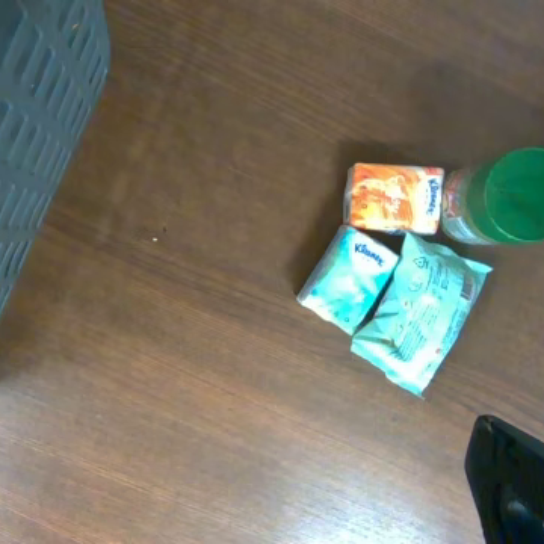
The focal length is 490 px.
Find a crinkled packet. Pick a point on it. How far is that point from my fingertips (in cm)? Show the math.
Where the fingertips would meet: pixel (225, 446), depth: about 9.5 cm
Crinkled packet: pixel (404, 340), depth: about 38.4 cm
Ahead = object depth - fingertip depth = 38.4 - 9.5 = 28.9 cm
Right of the fingertips: about 13.7 cm
Down from the fingertips: about 1.9 cm
Distance = sqrt(ahead^2 + right^2 + down^2) = sqrt(28.9^2 + 13.7^2 + 1.9^2) = 32.0 cm
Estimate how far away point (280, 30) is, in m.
0.414
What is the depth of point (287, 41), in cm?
41.4
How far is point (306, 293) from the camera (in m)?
0.394
